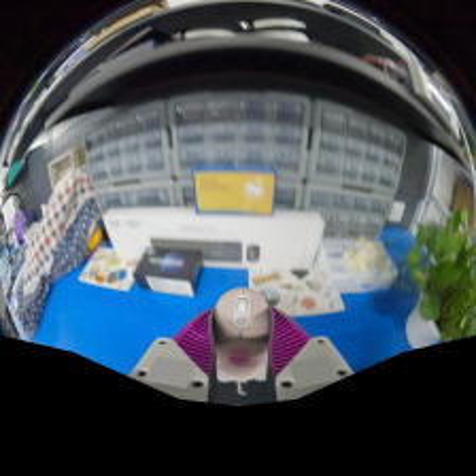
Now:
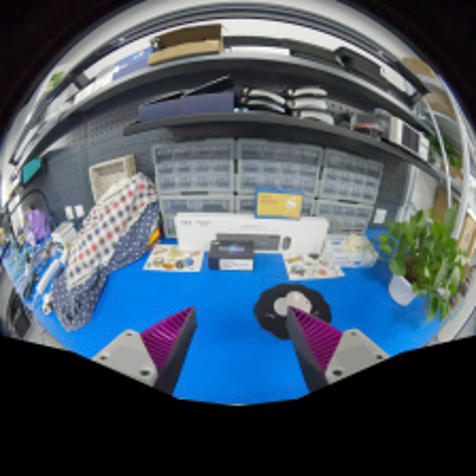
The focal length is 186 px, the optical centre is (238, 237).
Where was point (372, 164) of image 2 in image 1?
[392, 133]
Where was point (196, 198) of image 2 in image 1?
[129, 189]
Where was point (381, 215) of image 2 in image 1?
[399, 211]
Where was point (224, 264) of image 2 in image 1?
[153, 283]
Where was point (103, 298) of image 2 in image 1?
[45, 310]
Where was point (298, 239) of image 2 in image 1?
[272, 247]
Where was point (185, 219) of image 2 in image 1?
[113, 219]
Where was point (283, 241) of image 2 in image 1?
[247, 250]
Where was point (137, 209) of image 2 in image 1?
[75, 208]
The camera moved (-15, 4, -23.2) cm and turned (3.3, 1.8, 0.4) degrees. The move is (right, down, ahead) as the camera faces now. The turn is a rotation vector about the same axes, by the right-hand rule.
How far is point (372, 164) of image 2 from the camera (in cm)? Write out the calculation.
Same point in image 1: (392, 133)
Lens distortion: too large to triangulate
Depth by eye ≈ 52.2 cm
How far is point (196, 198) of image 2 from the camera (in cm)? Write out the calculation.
Same point in image 1: (129, 189)
Lens distortion: too large to triangulate
Depth by eye ≈ 64.3 cm
